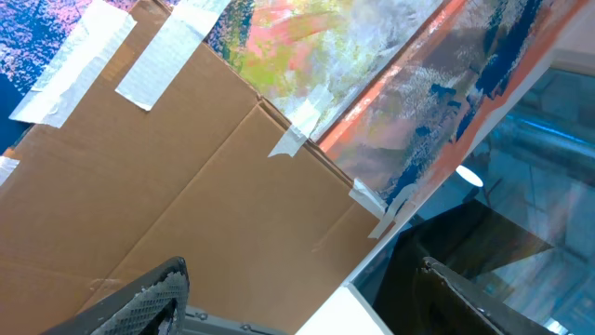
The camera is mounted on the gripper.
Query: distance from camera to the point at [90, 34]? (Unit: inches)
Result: 13.9
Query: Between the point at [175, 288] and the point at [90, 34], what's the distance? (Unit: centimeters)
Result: 38.9
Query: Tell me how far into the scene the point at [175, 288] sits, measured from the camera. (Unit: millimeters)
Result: 87
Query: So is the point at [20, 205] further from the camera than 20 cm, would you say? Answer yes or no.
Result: Yes.
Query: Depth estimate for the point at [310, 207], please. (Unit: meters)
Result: 0.676
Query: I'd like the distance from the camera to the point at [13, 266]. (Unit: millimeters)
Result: 428
